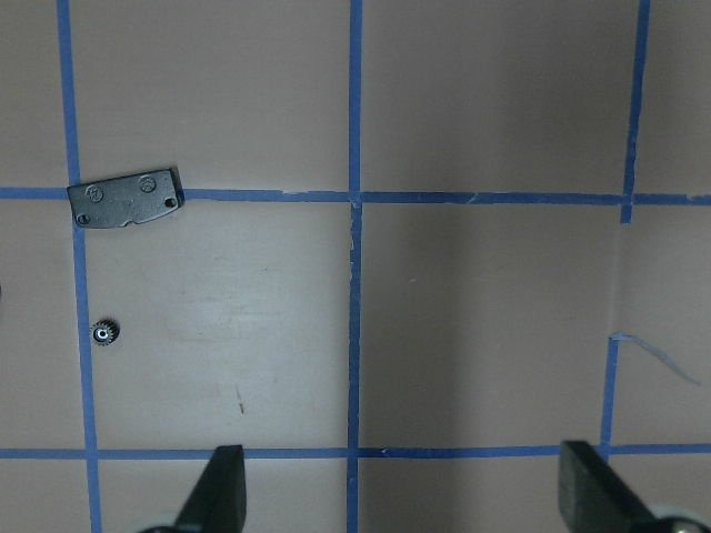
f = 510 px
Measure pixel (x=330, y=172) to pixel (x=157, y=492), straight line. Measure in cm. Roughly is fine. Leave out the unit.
34

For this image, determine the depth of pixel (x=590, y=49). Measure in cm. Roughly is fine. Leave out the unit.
44

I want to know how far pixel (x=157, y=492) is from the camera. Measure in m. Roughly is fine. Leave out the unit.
0.48

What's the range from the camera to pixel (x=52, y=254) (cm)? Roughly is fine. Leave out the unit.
45

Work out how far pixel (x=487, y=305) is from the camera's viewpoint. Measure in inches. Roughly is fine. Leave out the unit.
18

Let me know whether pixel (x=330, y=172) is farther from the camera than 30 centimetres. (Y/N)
Y

